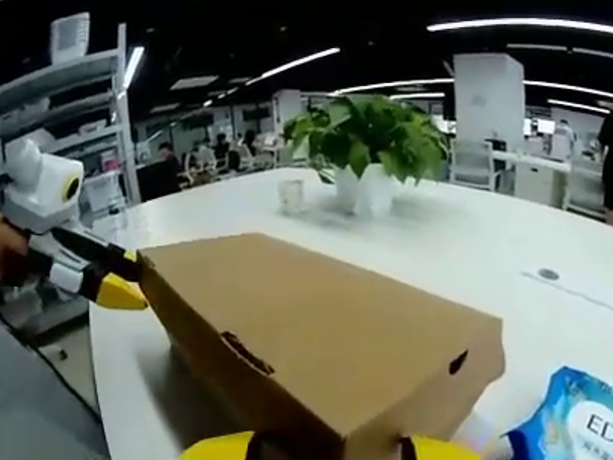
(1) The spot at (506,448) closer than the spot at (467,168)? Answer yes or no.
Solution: yes
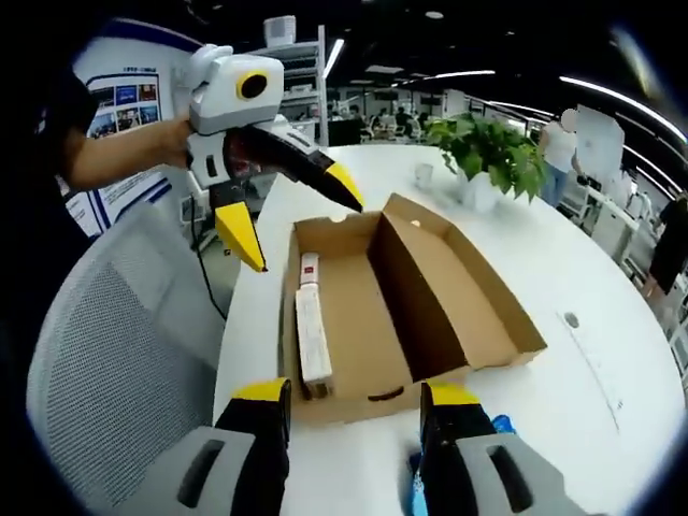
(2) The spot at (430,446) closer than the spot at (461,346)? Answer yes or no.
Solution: yes
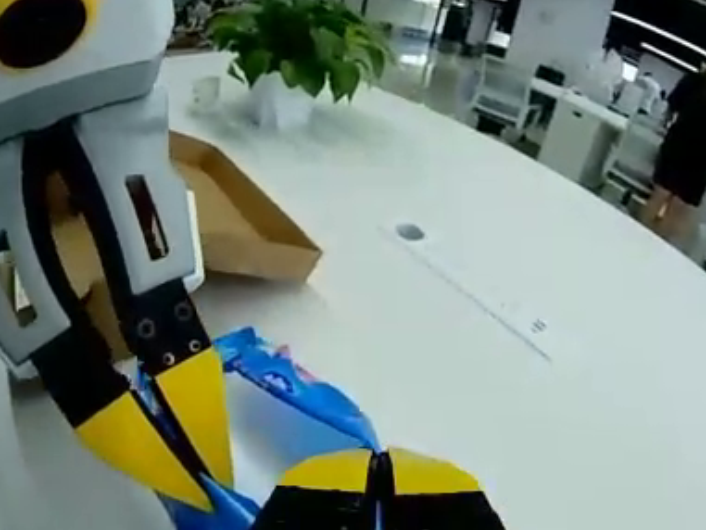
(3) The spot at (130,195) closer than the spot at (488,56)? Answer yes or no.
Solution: yes
